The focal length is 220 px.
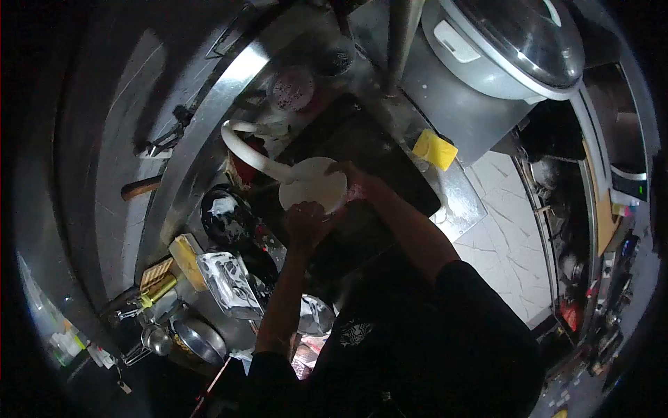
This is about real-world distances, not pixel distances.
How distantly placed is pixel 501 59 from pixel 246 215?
2.496ft

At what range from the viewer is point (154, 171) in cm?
39.5

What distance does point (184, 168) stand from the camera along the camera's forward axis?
18.11 inches

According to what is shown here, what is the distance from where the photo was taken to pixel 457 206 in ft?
1.748

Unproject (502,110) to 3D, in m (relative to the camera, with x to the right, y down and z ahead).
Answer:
(0.456, -0.266, 0.438)

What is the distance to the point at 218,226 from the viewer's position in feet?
2.083

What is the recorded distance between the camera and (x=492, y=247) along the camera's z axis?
141.9 centimetres

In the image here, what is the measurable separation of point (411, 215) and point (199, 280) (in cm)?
89.2

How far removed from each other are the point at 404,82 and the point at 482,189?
3.963 feet

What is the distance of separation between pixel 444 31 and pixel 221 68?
44.3 centimetres

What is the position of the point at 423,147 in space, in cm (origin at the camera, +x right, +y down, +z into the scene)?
(19.6, -13.6, 47.9)

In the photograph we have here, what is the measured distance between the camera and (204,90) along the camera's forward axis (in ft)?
1.132

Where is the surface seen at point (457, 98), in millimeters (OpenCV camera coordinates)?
(301, -276, 453)

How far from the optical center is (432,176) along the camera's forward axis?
52.0 centimetres

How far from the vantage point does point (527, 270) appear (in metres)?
1.478

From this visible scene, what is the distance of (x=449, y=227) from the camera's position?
21.96 inches
